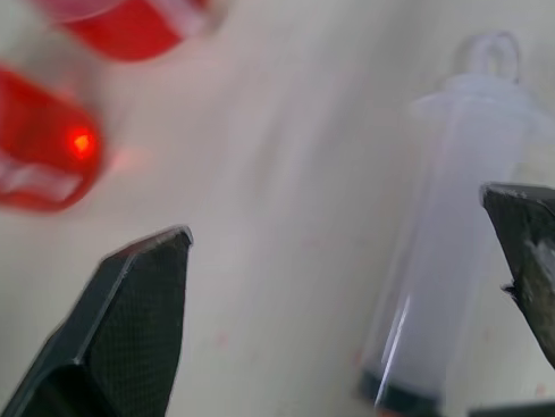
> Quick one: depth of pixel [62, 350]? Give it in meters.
Its depth is about 0.062 m.
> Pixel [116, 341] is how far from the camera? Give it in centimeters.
6.7 cm, roughly.
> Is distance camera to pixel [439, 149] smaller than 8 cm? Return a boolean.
False
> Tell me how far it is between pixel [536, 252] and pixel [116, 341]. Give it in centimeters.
I'd say 7.0 cm.
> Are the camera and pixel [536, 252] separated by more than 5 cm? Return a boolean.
True
